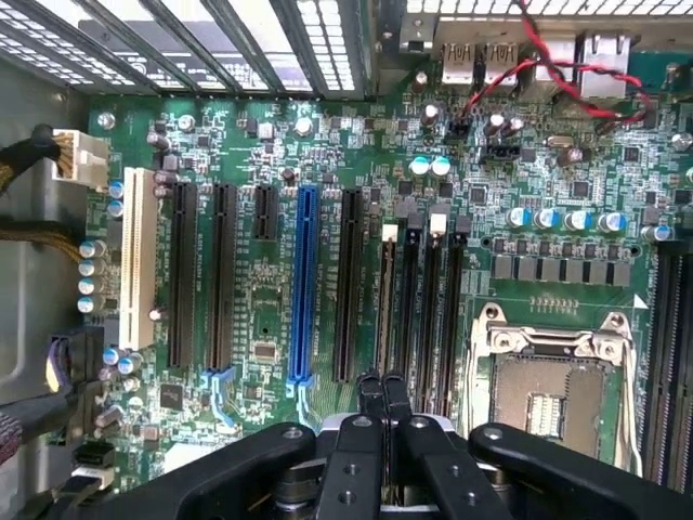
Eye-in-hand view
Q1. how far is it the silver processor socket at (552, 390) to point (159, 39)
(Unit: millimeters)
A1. 219

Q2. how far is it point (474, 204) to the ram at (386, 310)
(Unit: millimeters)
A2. 65

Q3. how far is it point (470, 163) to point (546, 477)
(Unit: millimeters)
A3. 142

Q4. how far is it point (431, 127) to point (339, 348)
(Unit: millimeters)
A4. 111

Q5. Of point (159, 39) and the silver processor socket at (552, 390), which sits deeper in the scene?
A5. silver processor socket at (552, 390)

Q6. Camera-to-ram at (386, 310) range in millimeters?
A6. 201

